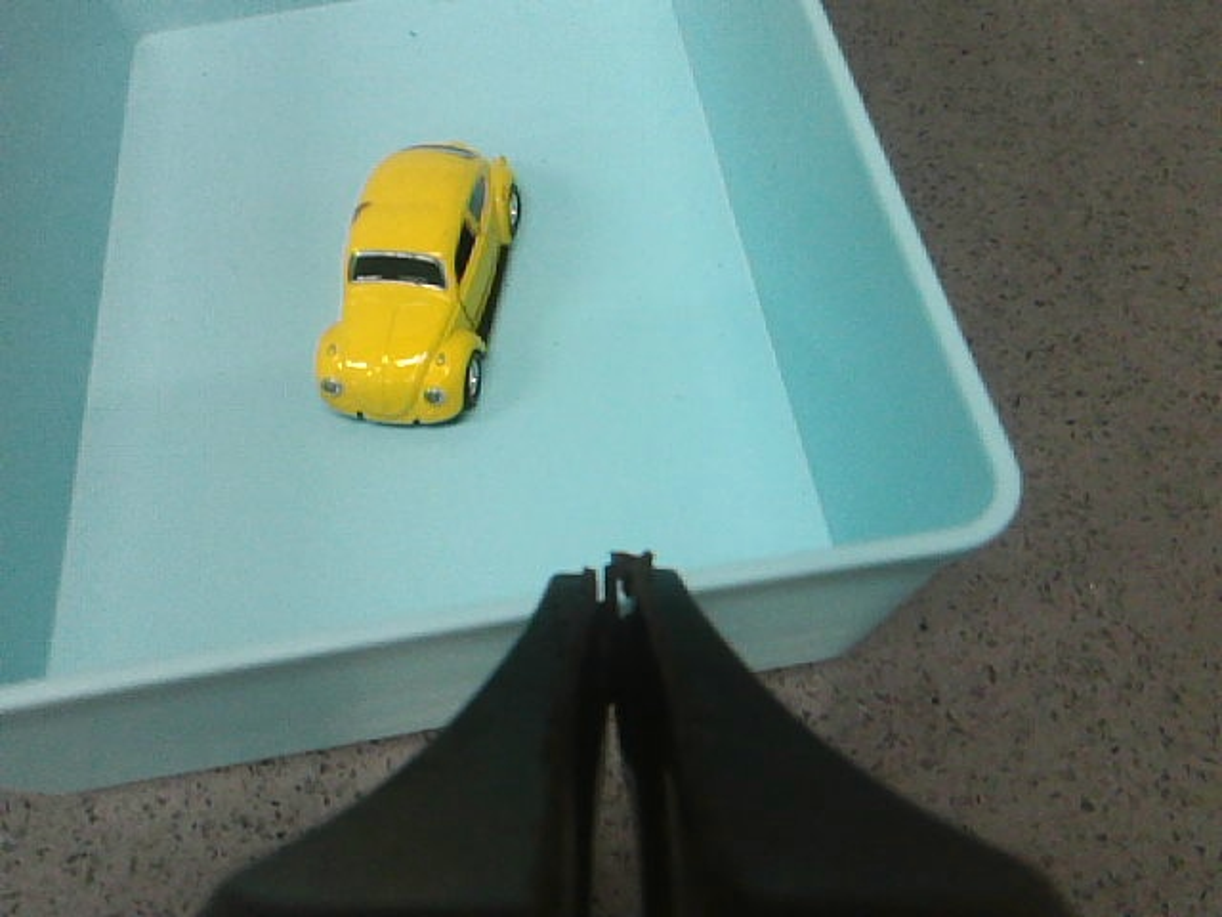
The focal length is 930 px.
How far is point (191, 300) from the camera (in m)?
0.322
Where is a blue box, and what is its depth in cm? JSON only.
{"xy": [898, 554], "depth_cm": 15.6}
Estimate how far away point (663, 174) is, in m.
0.337
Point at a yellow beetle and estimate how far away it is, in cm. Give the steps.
Location: (417, 287)
Opposite edges: (387, 422), (449, 146)
Size in pixels = sqrt((449 - 387)^2 + (422 - 146)^2) = 283 px
Actual size ≈ 9.1 cm
Depth = focal length * actual size / size in pixels = 930 * 9.1 / 283 = 29.9 cm
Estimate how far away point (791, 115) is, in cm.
24.7
